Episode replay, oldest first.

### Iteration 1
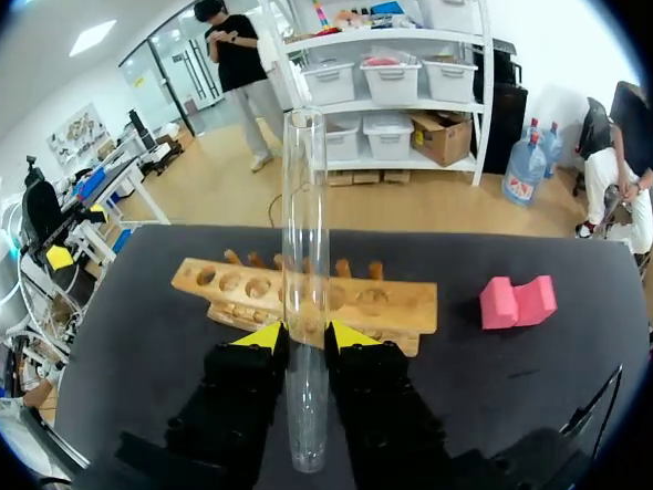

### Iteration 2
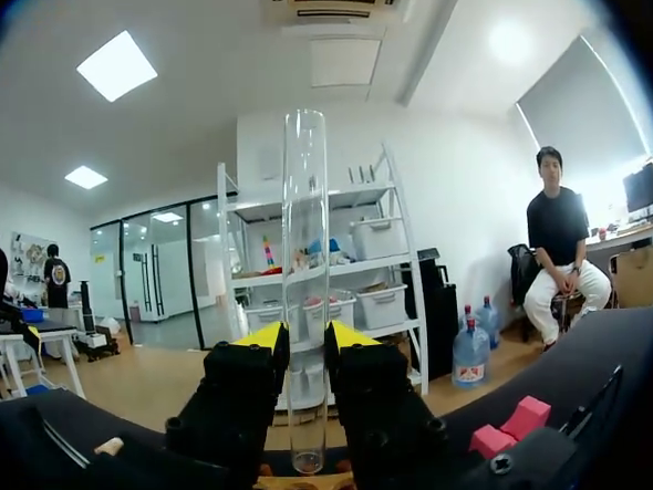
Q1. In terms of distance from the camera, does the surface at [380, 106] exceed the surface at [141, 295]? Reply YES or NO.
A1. NO

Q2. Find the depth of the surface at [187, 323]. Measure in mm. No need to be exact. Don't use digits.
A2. three thousand sixty-seven millimetres

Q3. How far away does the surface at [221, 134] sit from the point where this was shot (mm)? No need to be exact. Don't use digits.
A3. two thousand two hundred fifty-six millimetres

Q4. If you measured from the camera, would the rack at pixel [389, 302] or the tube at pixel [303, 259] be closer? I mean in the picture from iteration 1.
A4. the tube

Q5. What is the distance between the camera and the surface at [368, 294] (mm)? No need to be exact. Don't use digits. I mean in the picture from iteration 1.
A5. one hundred sixty millimetres

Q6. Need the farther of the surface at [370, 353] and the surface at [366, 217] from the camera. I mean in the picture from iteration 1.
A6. the surface at [366, 217]

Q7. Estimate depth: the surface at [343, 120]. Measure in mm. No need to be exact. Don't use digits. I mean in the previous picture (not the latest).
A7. one thousand four hundred twenty-seven millimetres

